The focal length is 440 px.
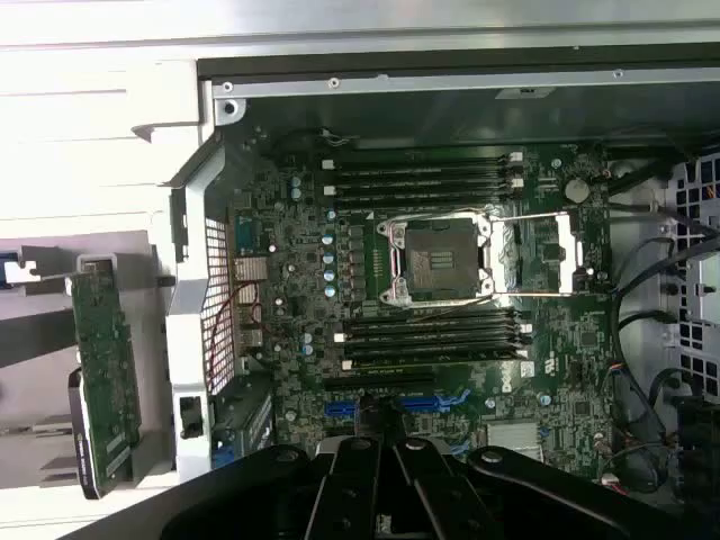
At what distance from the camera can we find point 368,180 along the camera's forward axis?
0.35 meters

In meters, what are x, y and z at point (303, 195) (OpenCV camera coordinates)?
(-0.045, -0.064, 0.355)

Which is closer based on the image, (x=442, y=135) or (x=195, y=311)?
(x=195, y=311)

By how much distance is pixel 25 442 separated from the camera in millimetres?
365

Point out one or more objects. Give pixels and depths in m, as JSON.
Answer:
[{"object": "CPU socket", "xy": [438, 262], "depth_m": 0.359}]

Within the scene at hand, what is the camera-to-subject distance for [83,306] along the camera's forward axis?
294 millimetres

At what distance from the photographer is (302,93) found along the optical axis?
208mm

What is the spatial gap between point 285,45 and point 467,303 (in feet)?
0.86

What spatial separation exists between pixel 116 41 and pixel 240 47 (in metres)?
0.10

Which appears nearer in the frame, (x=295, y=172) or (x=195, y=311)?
(x=195, y=311)

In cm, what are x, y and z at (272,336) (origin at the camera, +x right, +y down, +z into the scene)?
(-6.9, 5.0, 35.7)

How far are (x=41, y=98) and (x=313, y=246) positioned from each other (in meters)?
0.26

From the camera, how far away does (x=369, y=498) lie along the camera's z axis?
81 mm

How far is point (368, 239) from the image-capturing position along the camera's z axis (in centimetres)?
35.8

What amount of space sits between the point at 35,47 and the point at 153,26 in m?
0.10

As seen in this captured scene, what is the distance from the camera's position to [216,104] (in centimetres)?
20.7

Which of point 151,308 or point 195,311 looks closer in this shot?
point 195,311

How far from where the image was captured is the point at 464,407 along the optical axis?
36.5 cm
